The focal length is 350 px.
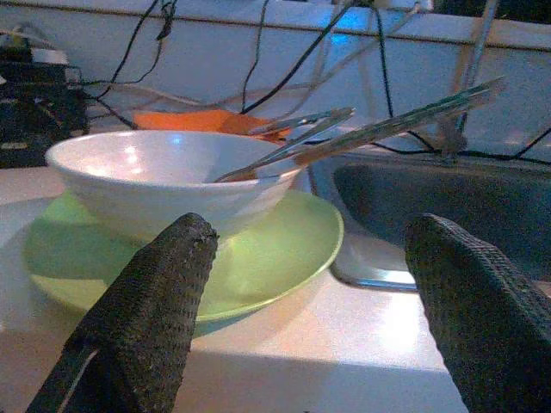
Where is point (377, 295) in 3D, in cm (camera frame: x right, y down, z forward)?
(6.5, 5.6, 22.7)

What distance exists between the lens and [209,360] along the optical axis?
17.6 cm

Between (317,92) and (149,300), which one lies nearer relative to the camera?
(149,300)

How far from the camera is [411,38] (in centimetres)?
59.2

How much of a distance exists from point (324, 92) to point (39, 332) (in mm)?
566

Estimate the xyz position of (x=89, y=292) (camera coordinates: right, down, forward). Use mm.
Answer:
(-101, 45, 186)

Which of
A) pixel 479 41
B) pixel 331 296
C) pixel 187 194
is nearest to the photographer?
pixel 187 194

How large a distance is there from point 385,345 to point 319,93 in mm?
524

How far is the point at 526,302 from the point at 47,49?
2.502ft

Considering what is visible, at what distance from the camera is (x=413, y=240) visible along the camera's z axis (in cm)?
9.8

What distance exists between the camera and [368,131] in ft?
0.556

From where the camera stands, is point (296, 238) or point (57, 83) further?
point (57, 83)

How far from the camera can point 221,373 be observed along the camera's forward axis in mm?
179

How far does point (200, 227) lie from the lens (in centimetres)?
9.7

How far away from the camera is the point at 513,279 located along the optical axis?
66 mm

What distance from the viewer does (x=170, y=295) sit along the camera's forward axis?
70 millimetres

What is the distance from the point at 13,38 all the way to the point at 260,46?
16.68 inches

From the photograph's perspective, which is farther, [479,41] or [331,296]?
[479,41]

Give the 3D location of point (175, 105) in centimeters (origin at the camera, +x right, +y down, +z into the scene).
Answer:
(-18.6, -18.9, 63.4)

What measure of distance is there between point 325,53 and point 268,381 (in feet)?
1.822

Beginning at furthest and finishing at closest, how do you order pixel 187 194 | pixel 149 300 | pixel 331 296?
1. pixel 331 296
2. pixel 187 194
3. pixel 149 300

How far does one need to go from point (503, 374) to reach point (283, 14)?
2.040ft

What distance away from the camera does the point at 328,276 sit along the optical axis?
9.47 inches
